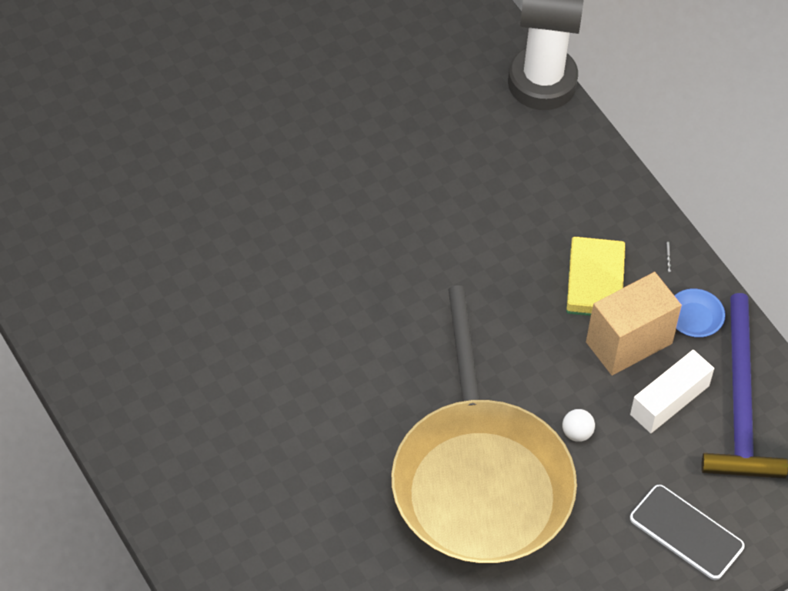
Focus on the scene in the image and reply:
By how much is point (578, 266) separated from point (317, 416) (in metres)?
0.427

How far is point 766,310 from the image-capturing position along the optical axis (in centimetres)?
405.8

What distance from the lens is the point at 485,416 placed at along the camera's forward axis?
299.2 cm

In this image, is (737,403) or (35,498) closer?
(737,403)

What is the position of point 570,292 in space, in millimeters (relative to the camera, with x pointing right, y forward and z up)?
(243, 3104, 4)

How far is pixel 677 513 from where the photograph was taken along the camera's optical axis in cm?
294.0

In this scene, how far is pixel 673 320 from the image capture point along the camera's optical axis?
3036 millimetres

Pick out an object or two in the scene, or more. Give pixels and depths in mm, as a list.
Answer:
- ball (578, 425): 2972 mm
- box (633, 323): 2993 mm

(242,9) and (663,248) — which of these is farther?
(242,9)

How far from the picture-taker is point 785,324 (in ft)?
13.265

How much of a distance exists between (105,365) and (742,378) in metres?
0.860

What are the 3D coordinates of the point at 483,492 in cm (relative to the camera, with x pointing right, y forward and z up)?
(11.8, 295.4, -25.8)

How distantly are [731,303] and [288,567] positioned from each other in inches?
28.55

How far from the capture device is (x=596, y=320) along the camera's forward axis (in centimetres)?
302.5

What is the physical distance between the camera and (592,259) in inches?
123.44

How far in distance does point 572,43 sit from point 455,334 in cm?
149.3

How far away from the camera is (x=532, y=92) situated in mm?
3285
